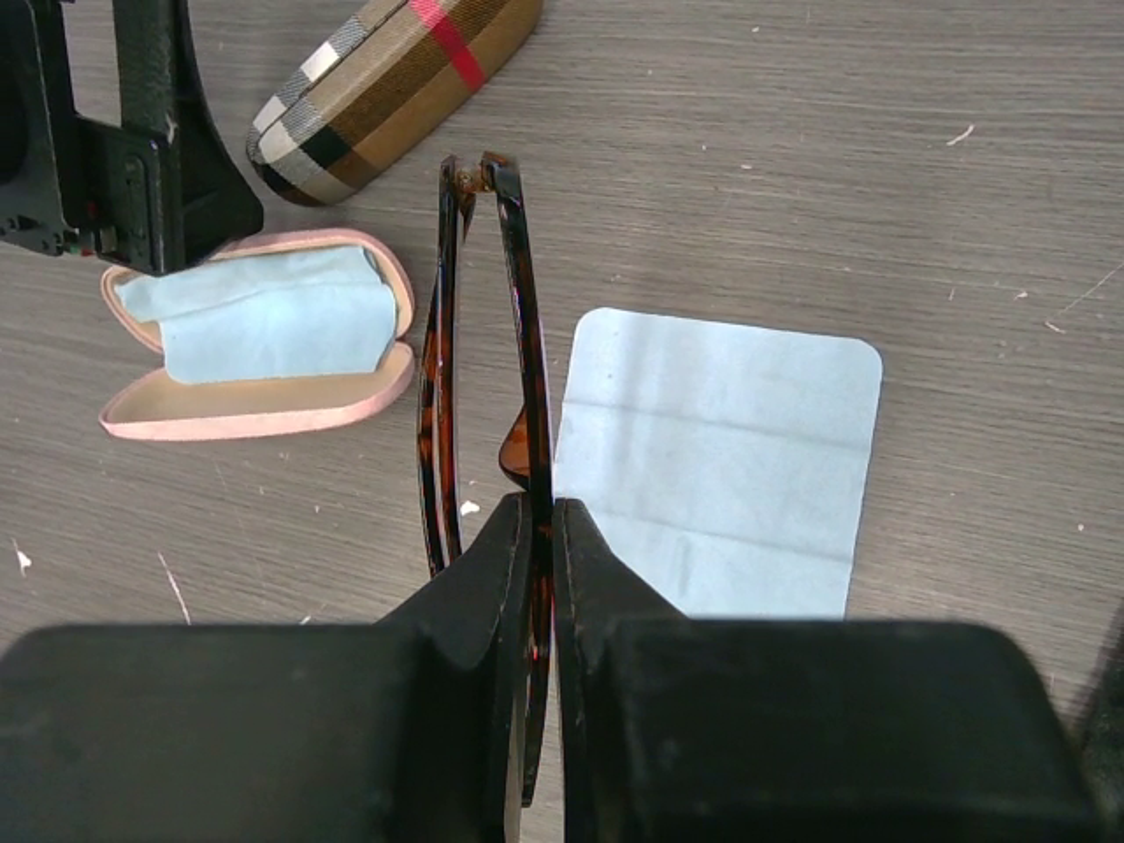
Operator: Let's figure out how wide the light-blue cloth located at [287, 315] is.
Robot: 0.059 m
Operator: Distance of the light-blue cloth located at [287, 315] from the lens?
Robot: 0.347 m
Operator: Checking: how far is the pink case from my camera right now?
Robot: 0.346 m
